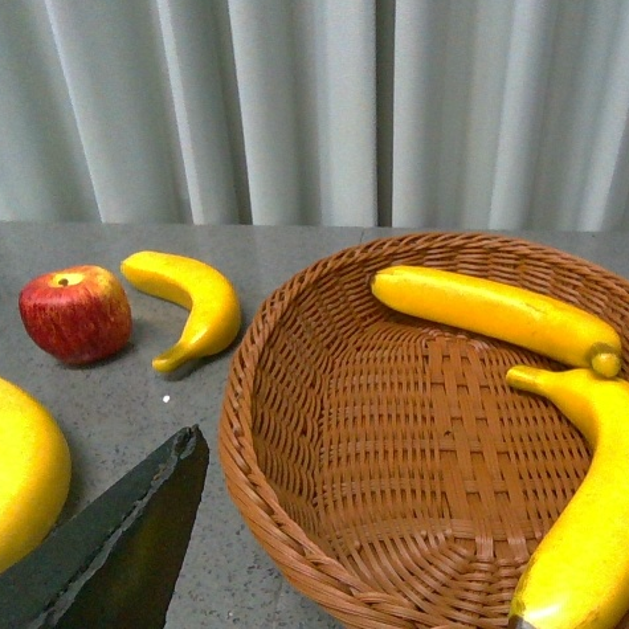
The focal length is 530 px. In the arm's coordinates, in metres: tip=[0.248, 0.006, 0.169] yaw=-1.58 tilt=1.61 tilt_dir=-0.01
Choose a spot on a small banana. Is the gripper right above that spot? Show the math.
Small banana: pixel (11, 509)
Spot straight below the gripper: below the picture
Offset right in the picture ≈ -0.170 m
Offset up in the picture ≈ 0.091 m
Picture right, in the arm's axes = (cos(yaw), sin(yaw)) = (cos(-1.58), sin(-1.58)) = (-0.009, -1.000)
Picture up, in the arm's axes = (-sin(yaw), cos(yaw)) = (1.000, -0.009)
Move = offset right × picture right + offset up × picture up = -0.170 × (-0.009, -1.000) + 0.091 × (1.000, -0.009) = (0.093, 0.169) m
New position = tip + move = (0.248, 0.006) + (0.093, 0.169) = (0.341, 0.175) m
Length of the move = √(0.093² + 0.169²) = 0.193 m
Lined up (within 0.02 m)? 0.193 ≥ 0.02, so no
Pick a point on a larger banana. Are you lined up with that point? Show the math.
Larger banana: pixel (521, 317)
Spot straight below the gripper: below the picture
Offset right in the picture ≈ 0.099 m
Offset up in the picture ≈ 0.241 m
Picture right, in the arm's axes = (cos(yaw), sin(yaw)) = (cos(-1.58), sin(-1.58)) = (-0.009, -1.000)
Picture up, in the arm's axes = (-sin(yaw), cos(yaw)) = (1.000, -0.009)
Move = offset right × picture right + offset up × picture up = 0.099 × (-0.009, -1.000) + 0.241 × (1.000, -0.009) = (0.240, -0.101) m
New position = tip + move = (0.248, 0.006) + (0.240, -0.101) = (0.488, -0.095) m
Length of the move = √(0.240² + (-0.101)²) = 0.260 m
Lined up (within 0.02 m)? 0.260 ≥ 0.02, so no
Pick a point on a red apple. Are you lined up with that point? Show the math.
Red apple: pixel (73, 310)
Spot straight below the gripper: below the picture
Offset right in the picture ≈ -0.208 m
Offset up in the picture ≈ 0.242 m
Picture right, in the arm's axes = (cos(yaw), sin(yaw)) = (cos(-1.58), sin(-1.58)) = (-0.009, -1.000)
Picture up, in the arm's axes = (-sin(yaw), cos(yaw)) = (1.000, -0.009)
Move = offset right × picture right + offset up × picture up = -0.208 × (-0.009, -1.000) + 0.242 × (1.000, -0.009) = (0.244, 0.206) m
New position = tip + move = (0.248, 0.006) + (0.244, 0.206) = (0.492, 0.212) m
Length of the move = √(0.244² + 0.206²) = 0.319 m
Lined up (within 0.02 m)? 0.319 ≥ 0.02, so no
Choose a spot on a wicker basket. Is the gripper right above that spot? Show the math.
Wicker basket: pixel (400, 482)
Spot straight below the gripper: below the picture
Offset right in the picture ≈ 0.010 m
Offset up in the picture ≈ 0.129 m
Picture right, in the arm's axes = (cos(yaw), sin(yaw)) = (cos(-1.58), sin(-1.58)) = (-0.009, -1.000)
Picture up, in the arm's axes = (-sin(yaw), cos(yaw)) = (1.000, -0.009)
Move = offset right × picture right + offset up × picture up = 0.010 × (-0.009, -1.000) + 0.129 × (1.000, -0.009) = (0.129, -0.011) m
New position = tip + move = (0.248, 0.006) + (0.129, -0.011) = (0.377, -0.005) m
Length of the move = √(0.129² + (-0.011)²) = 0.129 m
Lined up (within 0.02 m)? 0.129 ≥ 0.02, so no
